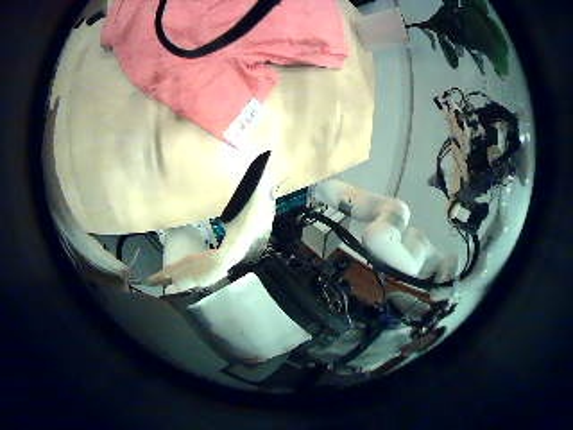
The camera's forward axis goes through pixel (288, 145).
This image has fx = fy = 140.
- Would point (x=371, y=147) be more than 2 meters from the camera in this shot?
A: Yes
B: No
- B
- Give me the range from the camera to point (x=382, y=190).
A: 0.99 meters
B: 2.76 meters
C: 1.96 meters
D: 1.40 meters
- A
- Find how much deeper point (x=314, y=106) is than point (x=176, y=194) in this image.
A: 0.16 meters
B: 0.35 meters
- A
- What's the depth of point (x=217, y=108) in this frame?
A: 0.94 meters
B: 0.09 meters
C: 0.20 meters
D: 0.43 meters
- C
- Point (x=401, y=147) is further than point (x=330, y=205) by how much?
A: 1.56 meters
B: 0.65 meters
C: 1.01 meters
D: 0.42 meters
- D
